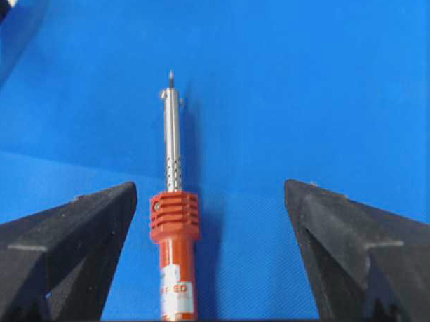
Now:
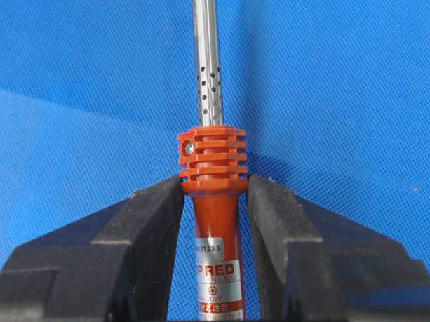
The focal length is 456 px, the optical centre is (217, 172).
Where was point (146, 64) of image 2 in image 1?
[136, 137]
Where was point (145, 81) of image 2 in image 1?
[134, 147]
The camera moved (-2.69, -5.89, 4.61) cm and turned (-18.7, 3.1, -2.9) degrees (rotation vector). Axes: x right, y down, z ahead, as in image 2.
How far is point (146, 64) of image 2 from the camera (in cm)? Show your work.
In image 1: (136, 137)
Lens distortion: small
Corrected for the turn = (136, 137) rotated by (18.7, -3.1, 2.9) degrees = (108, -29)
Shift in y = -29 - 64 = -93 px
Pixels from centre = -29 - 172 = -201 px
Depth = (focal length * move down - pixels from centre * move ahead) / shift = (456 * (-5.89) - (-201) * 4.61) / (-93) = (-2685.84 - (-926.61)) / (-93) = -1759.23 / (-93) = 18.9 cm
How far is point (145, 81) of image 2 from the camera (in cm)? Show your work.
In image 1: (134, 147)
Lens distortion: small
Corrected for the turn = (134, 147) rotated by (18.7, -3.1, 2.9) degrees = (106, -17)
Shift in y = -17 - 81 = -98 px
Pixels from centre = -17 - 172 = -189 px
Depth = (focal length * move down - pixels from centre * move ahead) / shift = (456 * (-5.89) - (-189) * 4.61) / (-98) = (-2685.84 - (-871.29)) / (-98) = -1814.55 / (-98) = 18.5 cm
